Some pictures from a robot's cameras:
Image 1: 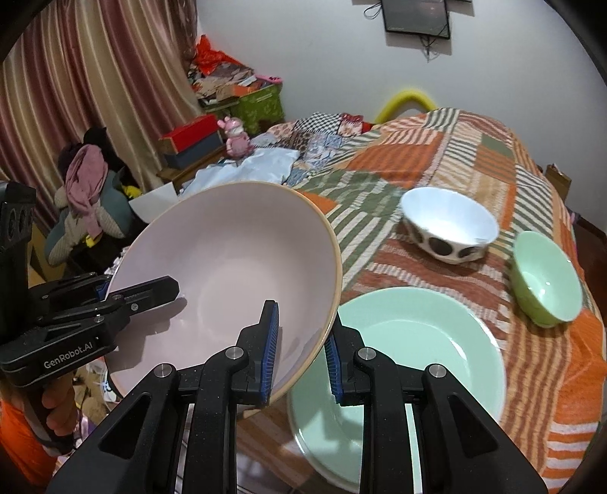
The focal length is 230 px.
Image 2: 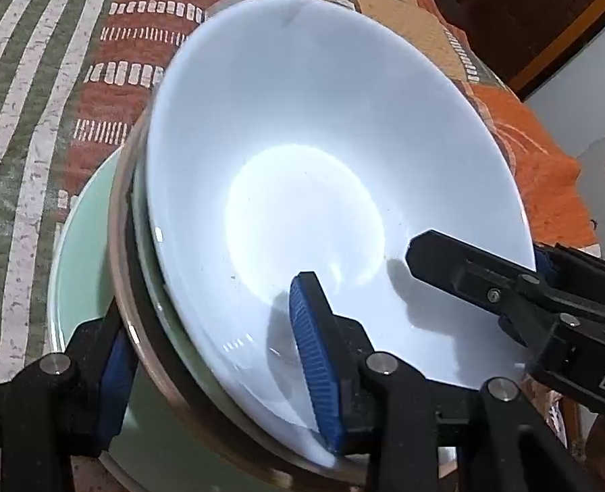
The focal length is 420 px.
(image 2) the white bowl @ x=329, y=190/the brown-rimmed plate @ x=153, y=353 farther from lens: The white bowl.
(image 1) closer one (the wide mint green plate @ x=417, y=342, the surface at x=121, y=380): The surface at x=121, y=380.
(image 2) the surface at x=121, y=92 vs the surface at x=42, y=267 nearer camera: The surface at x=42, y=267.
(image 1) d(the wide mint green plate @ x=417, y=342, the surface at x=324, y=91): 1739 mm.
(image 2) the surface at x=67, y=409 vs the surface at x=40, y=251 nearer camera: The surface at x=67, y=409.
